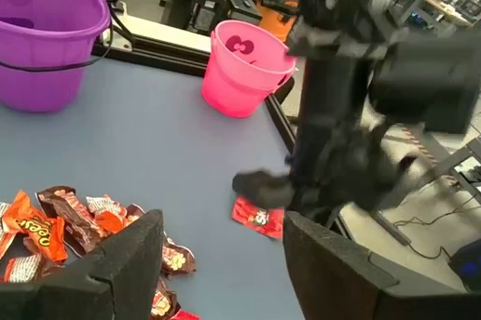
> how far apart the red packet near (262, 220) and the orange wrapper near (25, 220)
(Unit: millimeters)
Approximately 284 millimeters
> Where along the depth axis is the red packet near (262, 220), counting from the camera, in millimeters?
Approximately 412 millimeters
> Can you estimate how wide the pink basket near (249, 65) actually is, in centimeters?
Approximately 17 centimeters
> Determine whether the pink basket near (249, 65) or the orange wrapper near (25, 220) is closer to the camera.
The orange wrapper
